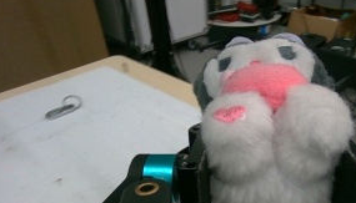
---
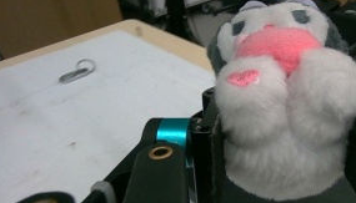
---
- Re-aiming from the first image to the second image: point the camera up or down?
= down
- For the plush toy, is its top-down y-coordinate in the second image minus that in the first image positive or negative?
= negative
